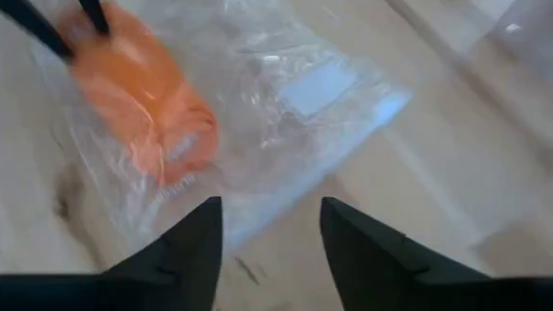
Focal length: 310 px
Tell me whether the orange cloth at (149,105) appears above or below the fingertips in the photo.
Above.

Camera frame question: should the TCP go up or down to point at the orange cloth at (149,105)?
Up.

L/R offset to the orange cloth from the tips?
5.9 cm left.

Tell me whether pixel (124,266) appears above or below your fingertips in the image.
Below.

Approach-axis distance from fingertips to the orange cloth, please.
6.2 cm.

